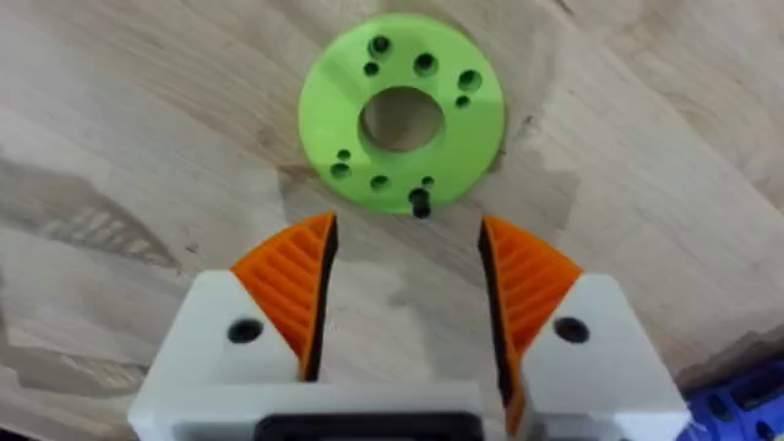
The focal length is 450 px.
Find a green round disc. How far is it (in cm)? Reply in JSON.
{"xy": [401, 50], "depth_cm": 17.3}
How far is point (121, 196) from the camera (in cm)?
22.6
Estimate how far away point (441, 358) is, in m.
0.30
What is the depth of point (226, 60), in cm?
19.2
